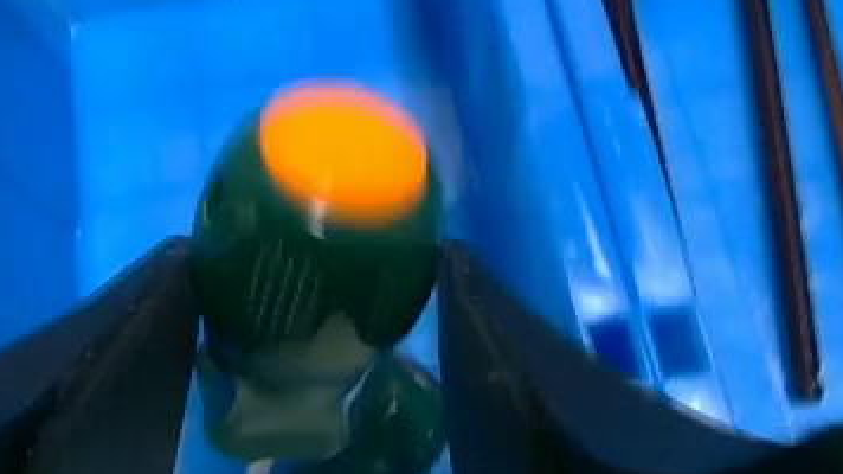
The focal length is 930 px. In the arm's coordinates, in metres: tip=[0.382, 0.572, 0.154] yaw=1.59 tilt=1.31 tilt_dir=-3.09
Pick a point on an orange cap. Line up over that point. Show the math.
Orange cap: at (342, 150)
Spot straight below the gripper: (316, 262)
Error right in the picture ≈ 0.007 m
Error up in the picture ≈ 0.008 m
Picture right, in the arm's axes = (cos(yaw), sin(yaw)) = (cos(1.59), sin(1.59)) = (-0.019, 1.000)
Picture up, in the arm's axes = (-sin(yaw), cos(yaw)) = (-1.000, -0.019)
Move = error right × picture right + error up × picture up = 0.007 × (-0.019, 1.000) + 0.008 × (-1.000, -0.019) = (-0.008, 0.007) m
Goal = tip + move = (0.382, 0.572) + (-0.008, 0.007) = (0.374, 0.579) m
Length of the move = √((-0.008)² + 0.007²) = 0.011 m
Lined up to begin with (within 0.02 m)? 0.011 < 0.02, so yes
